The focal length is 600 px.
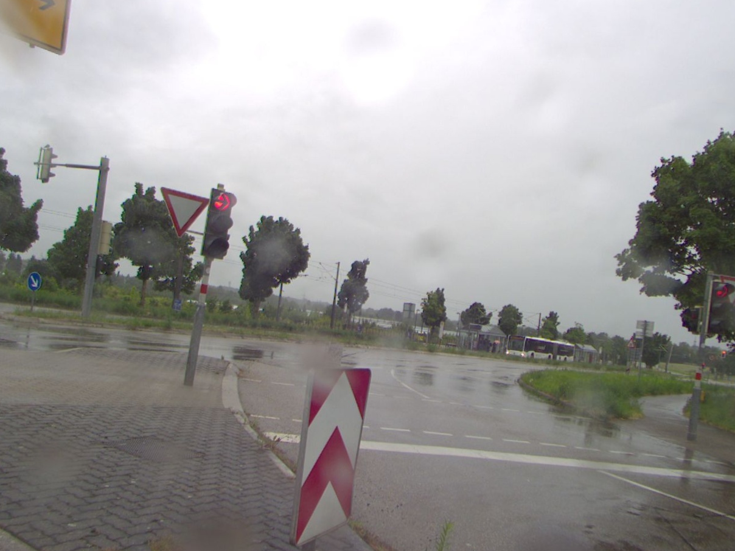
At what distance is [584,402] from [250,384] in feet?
31.2

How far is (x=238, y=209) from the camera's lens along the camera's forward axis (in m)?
10.3

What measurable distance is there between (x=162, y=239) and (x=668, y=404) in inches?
1334

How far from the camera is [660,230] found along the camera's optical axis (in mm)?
18963

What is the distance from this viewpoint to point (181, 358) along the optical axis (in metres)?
13.3

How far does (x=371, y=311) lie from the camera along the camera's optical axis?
2.83 meters

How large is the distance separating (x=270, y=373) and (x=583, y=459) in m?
7.93

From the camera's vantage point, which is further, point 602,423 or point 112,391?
point 602,423

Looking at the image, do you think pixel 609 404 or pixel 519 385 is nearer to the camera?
pixel 609 404

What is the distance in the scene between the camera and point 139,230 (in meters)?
43.1

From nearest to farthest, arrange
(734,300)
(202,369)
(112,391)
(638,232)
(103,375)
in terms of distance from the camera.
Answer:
(112,391) → (103,375) → (202,369) → (734,300) → (638,232)

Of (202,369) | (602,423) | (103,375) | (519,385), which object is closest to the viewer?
(103,375)

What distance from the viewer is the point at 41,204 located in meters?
38.9

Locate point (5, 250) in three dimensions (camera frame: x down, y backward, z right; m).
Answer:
(-1.52, -38.40, -23.00)

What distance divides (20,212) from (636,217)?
1455 inches

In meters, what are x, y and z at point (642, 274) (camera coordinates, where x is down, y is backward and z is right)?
(-0.02, -20.77, 9.51)

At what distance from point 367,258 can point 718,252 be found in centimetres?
6422

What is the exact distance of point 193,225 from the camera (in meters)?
10.2

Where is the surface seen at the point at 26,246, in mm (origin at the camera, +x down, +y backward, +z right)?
(-1766, -38827, -21919)

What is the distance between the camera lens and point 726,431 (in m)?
16.8

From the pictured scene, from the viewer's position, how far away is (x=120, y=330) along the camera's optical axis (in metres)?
20.5

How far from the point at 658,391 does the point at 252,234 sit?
112ft

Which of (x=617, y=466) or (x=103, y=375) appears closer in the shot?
(x=617, y=466)
